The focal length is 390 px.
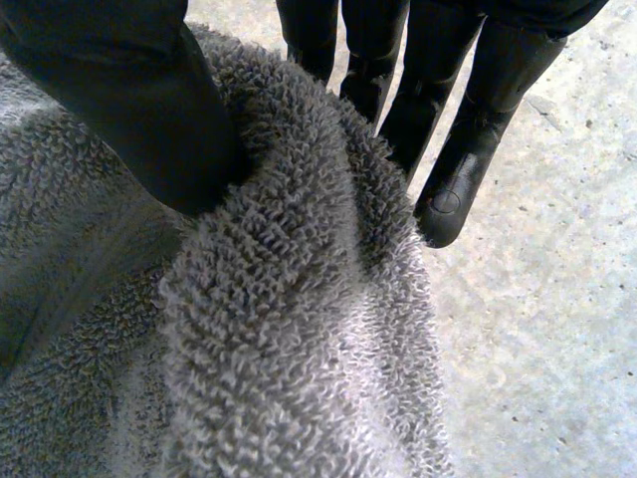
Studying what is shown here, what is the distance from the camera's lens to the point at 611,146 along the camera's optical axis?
1.879 ft

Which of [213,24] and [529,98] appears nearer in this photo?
[529,98]

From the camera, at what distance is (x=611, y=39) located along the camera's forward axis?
566 millimetres

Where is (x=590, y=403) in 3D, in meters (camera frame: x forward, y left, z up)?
(0.599, -0.425, -0.259)

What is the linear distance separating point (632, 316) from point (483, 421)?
0.277 metres

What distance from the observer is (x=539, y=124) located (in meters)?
0.595

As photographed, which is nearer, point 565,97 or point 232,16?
point 565,97

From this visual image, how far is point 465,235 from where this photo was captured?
0.630m

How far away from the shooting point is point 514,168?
60.8cm

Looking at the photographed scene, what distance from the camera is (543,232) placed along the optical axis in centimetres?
60.3

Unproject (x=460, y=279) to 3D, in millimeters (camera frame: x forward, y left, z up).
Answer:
(638, -237, -71)

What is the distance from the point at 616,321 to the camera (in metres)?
0.584

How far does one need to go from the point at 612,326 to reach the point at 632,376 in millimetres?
80

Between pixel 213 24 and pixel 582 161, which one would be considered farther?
pixel 213 24

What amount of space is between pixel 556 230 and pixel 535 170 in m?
0.097

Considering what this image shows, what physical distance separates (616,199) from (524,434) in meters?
0.393

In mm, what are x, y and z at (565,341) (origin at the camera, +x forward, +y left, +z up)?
(603, -389, -163)

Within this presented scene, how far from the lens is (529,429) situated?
0.623 meters

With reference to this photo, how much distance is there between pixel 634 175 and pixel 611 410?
0.355m

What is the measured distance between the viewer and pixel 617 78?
22.28 inches

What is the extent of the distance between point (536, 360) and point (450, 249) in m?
0.220
